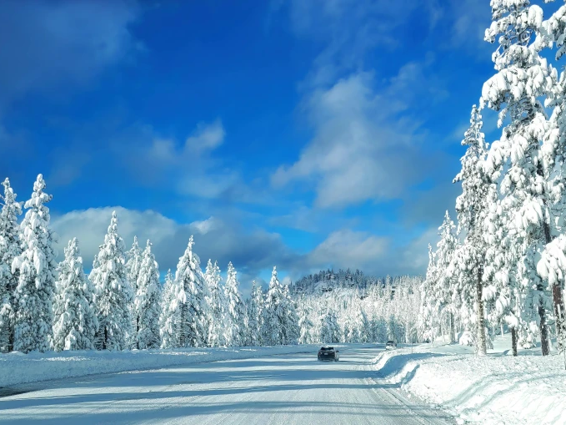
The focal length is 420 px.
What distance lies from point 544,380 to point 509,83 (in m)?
13.7

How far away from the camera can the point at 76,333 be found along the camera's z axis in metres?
39.9

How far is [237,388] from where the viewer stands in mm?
16110

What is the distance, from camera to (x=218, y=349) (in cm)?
4316

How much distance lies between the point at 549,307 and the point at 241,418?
80.5 ft

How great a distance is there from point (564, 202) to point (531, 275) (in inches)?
317

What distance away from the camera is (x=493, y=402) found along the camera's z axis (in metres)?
10.5

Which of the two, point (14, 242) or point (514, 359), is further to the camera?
point (14, 242)

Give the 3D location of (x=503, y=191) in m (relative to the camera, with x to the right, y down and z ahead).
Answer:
(11.22, -1.06, 21.59)

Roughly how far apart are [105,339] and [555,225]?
40.8 metres

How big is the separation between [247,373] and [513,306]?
21.8 m

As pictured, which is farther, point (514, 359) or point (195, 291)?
point (195, 291)

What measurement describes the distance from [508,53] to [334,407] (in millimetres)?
18462

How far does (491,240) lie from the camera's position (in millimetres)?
26829

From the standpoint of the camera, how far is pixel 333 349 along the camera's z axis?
38033 mm

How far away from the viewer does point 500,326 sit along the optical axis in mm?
35565

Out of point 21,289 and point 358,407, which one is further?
point 21,289

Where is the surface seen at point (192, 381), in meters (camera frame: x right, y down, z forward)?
(-3.98, 7.38, 18.63)

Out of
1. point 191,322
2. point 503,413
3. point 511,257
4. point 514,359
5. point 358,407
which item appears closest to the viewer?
point 503,413

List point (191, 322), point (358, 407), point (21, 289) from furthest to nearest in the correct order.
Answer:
point (191, 322), point (21, 289), point (358, 407)

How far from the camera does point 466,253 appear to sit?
99.4 feet

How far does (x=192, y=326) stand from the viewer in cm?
5138

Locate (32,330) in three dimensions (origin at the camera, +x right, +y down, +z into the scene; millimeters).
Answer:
(-19628, 9220, 33343)
